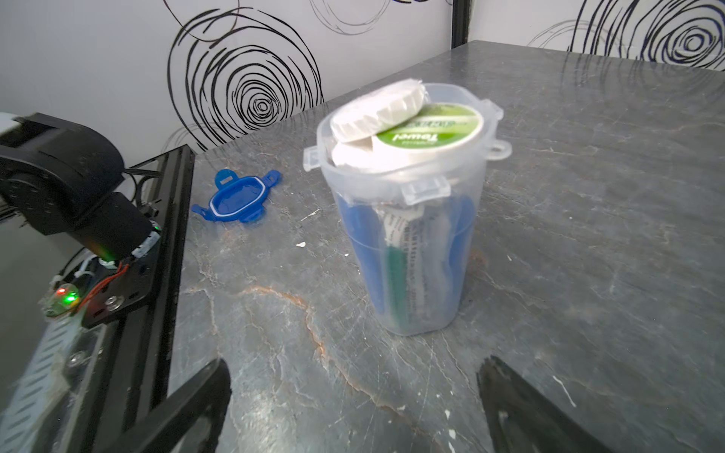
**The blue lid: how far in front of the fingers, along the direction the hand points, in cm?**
26.8

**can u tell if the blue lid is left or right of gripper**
left

